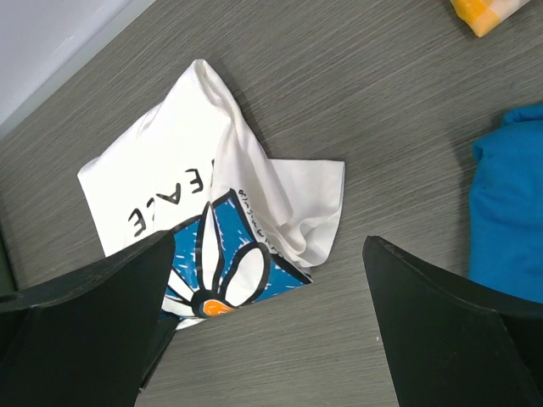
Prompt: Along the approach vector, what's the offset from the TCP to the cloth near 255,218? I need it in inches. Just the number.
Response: 3.6

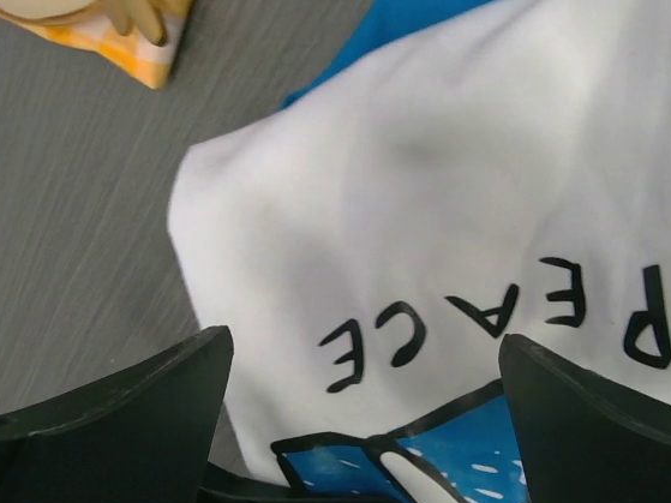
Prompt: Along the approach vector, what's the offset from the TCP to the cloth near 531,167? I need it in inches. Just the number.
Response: 1.6

